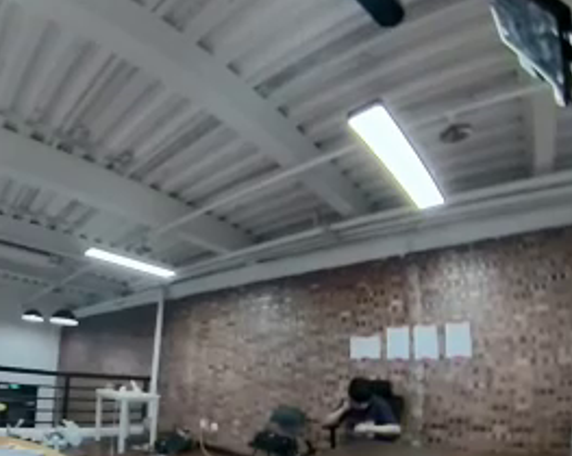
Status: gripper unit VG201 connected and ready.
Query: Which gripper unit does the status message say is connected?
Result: The status message says gripper unit VG201 is connected.
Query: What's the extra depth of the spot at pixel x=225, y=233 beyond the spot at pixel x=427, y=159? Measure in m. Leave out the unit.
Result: 0.94
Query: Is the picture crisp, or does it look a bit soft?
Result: The picture looks soft and a bit blurry.
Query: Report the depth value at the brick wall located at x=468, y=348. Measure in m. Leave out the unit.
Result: 2.68
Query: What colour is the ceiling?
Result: The ceiling is white.
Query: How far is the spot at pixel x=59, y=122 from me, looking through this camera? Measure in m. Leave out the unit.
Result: 2.14
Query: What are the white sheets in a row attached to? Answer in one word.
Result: Wall
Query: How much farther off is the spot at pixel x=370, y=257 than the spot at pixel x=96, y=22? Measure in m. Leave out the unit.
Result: 2.16
